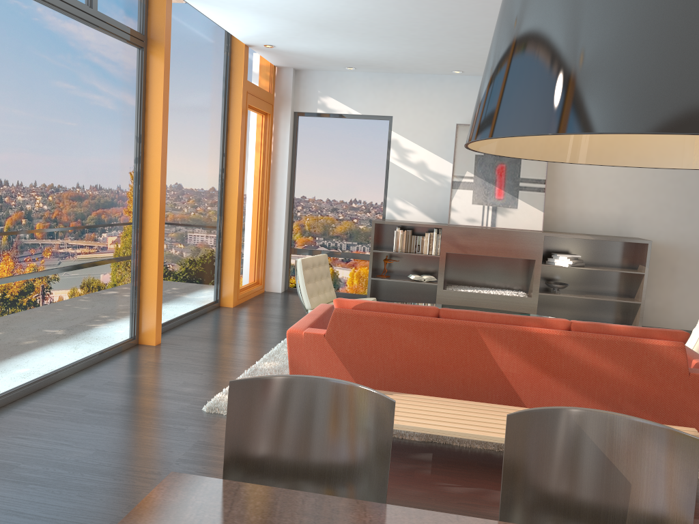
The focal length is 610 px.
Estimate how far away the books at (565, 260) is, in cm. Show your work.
Endpoints: (546, 261), (583, 260)
Physical size: about 46.2 cm
Size in pixels = sqrt((583 - 546)^2 + (261 - 260)^2) = 37 px
Depth = focal length * physical size / size in pixels = 610 * 46.2 / 37 = 761.7 cm
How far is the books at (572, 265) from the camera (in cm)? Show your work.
Endpoints: (545, 262), (584, 264)
Physical size: about 49.4 cm
Size in pixels = sqrt((584 - 545)^2 + (264 - 262)^2) = 39 px
Depth = focal length * physical size / size in pixels = 610 * 49.4 / 39 = 772.7 cm
